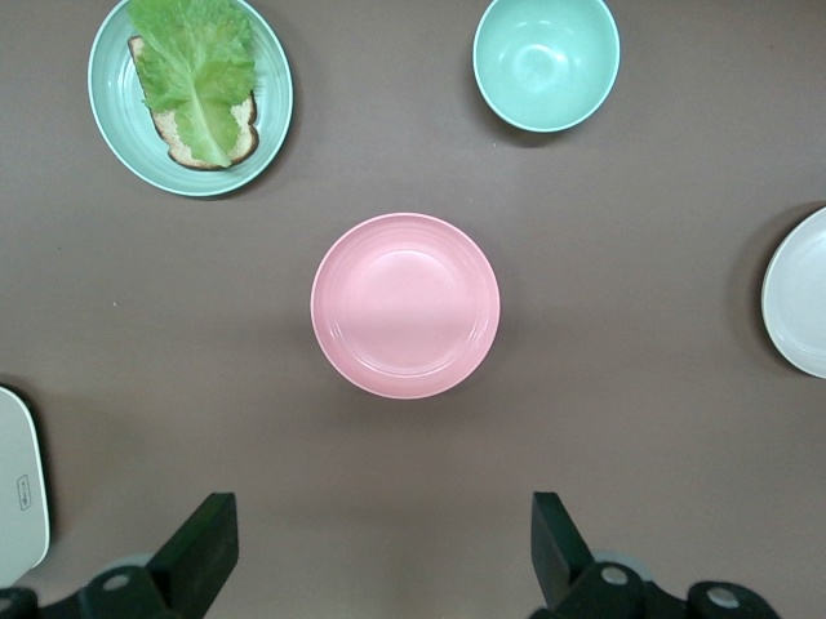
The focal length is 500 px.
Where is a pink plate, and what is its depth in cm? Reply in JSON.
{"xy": [405, 306], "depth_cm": 54.4}
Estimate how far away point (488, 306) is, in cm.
52.7
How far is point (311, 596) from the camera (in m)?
0.61
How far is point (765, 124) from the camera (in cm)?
51.2
